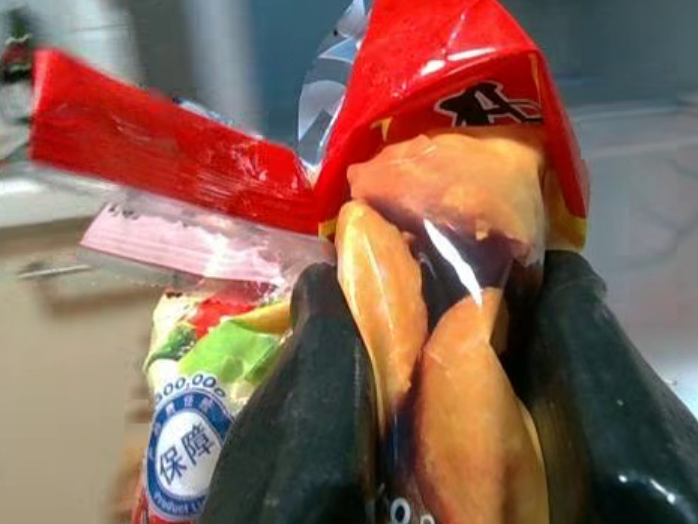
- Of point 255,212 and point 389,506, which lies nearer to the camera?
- point 389,506
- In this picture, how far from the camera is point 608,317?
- roughly 6.9 centimetres
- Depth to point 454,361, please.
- roughly 6.9 centimetres
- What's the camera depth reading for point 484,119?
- roughly 8.4 centimetres
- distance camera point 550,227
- roughly 8.8 centimetres
